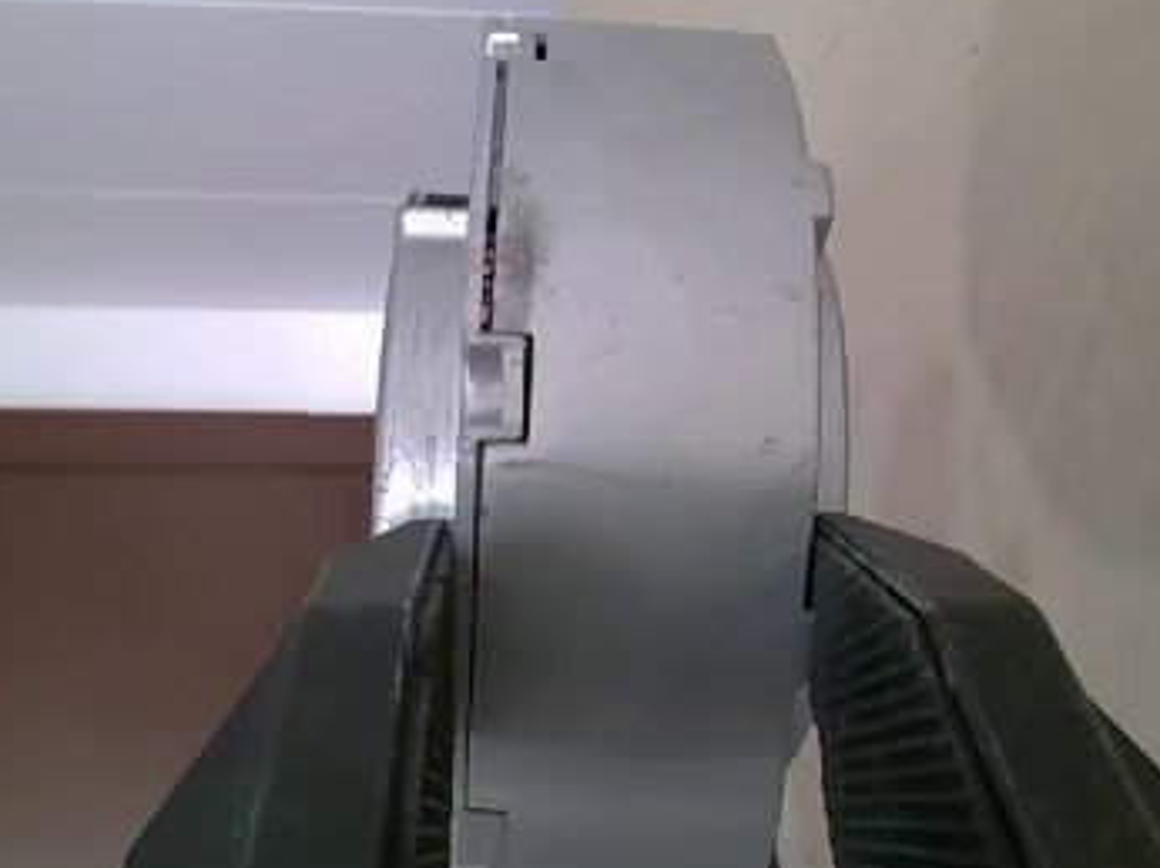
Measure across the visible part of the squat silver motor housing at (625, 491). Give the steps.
Physical size ≈ 3.5 cm
Edge pixels: (376, 480), (838, 502)
Size in pixels = sqrt((838 - 376)^2 + (502 - 480)^2) = 463 px
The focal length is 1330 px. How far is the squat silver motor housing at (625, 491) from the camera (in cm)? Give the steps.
Depth = focal length * physical size / size in pixels = 1330 * 3.5 / 463 = 10.1 cm
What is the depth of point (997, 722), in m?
0.070
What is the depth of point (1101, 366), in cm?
18.9
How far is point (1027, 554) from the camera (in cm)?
21.2
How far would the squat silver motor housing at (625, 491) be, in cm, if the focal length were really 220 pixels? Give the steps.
Depth = focal length * physical size / size in pixels = 220 * 3.5 / 463 = 1.7 cm
